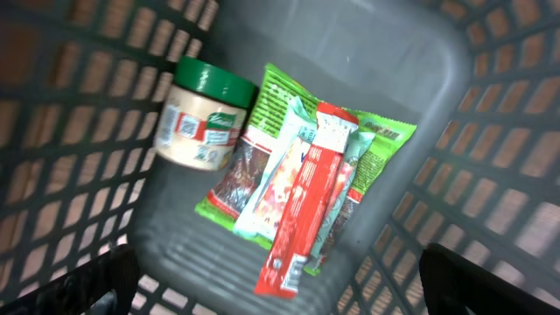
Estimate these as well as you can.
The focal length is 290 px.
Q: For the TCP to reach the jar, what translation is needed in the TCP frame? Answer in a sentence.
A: Shift 5.2 cm left, 2.0 cm up and 14.4 cm forward.
